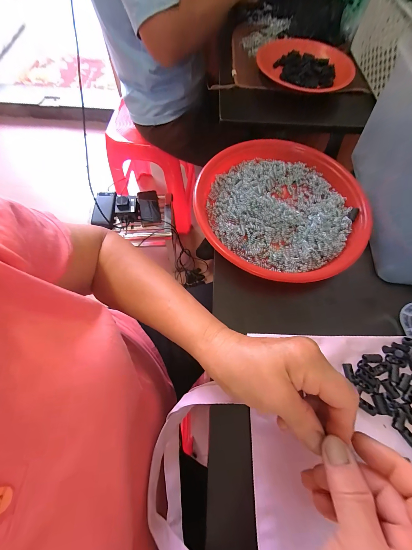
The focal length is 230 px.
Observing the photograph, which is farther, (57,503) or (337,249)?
(337,249)

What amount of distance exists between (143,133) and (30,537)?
0.91 m

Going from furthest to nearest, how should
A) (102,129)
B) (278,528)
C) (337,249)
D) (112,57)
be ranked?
(102,129) > (112,57) > (337,249) > (278,528)

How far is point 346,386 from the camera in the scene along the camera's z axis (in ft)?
0.55

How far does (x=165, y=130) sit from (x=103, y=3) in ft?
0.96

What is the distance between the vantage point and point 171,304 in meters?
0.24

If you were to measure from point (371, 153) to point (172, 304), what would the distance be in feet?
1.32

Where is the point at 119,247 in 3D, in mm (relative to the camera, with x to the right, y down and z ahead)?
(-111, -35, 292)

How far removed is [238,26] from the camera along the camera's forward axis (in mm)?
615

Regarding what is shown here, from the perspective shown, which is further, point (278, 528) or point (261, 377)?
point (278, 528)

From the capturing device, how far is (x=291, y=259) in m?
0.30

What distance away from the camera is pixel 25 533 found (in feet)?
0.43

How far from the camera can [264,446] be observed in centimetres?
21.9

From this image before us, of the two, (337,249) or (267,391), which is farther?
(337,249)

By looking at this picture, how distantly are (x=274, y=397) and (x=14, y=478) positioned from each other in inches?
6.71

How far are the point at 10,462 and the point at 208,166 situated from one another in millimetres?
356

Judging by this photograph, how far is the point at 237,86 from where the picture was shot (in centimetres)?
47.3

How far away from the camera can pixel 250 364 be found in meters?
0.18

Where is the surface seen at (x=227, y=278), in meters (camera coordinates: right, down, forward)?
(0.030, 0.006, 0.316)

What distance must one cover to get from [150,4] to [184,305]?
22.26 inches

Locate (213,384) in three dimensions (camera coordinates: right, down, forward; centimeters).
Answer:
(0.8, 11.6, 23.8)

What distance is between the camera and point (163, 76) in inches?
25.18

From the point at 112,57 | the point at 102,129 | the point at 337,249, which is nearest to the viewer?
the point at 337,249
